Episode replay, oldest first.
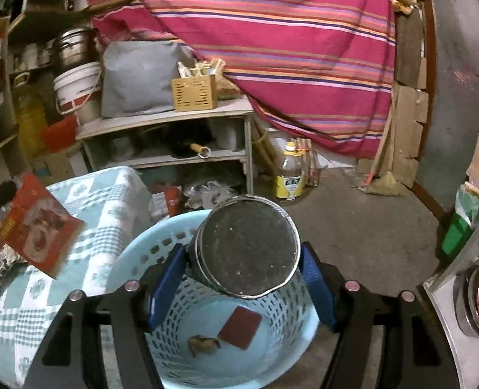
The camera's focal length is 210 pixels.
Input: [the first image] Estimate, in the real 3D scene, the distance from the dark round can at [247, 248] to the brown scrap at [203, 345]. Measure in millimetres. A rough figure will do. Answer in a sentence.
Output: Measured in 3D, the distance from the dark round can at [247, 248] to the brown scrap at [203, 345] is 347 mm.
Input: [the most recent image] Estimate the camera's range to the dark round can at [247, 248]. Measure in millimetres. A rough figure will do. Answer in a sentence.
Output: The estimated depth of the dark round can at [247, 248] from the camera is 103 mm.
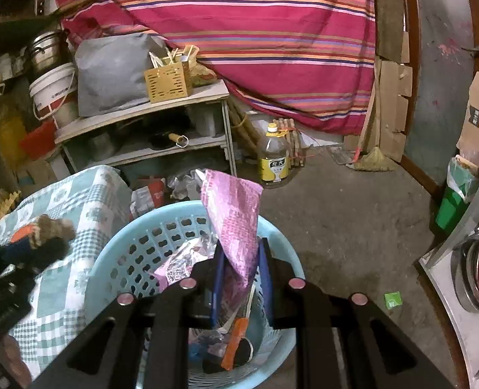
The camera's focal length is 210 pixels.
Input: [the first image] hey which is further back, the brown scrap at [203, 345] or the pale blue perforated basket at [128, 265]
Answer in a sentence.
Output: Of the brown scrap at [203, 345] and the pale blue perforated basket at [128, 265], the more distant from the viewpoint is the brown scrap.
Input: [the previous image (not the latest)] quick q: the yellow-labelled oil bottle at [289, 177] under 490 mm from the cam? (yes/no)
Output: No.
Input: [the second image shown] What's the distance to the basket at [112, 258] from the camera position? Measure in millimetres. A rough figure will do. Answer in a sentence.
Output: The basket at [112, 258] appears at a camera distance of 224 mm.
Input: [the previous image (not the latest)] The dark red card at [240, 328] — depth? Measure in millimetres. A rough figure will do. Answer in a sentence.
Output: From the lens, the dark red card at [240, 328] is about 357 mm away.
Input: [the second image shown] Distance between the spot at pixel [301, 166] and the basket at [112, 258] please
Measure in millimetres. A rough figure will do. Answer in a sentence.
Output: In the real scene, the spot at pixel [301, 166] and the basket at [112, 258] are separated by 1180 mm, point to point.
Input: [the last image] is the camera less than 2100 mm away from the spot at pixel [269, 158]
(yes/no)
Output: Yes.
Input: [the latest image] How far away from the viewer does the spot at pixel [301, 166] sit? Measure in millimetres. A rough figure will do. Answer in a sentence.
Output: Measured from the camera, the spot at pixel [301, 166] is 1238 mm away.
